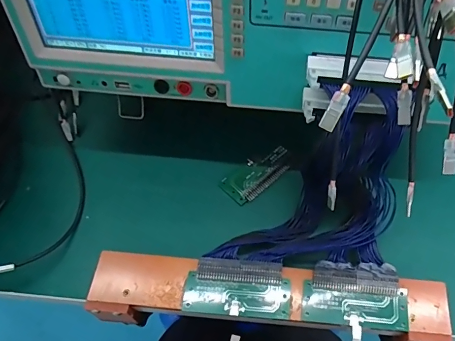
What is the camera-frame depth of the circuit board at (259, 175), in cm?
43.5
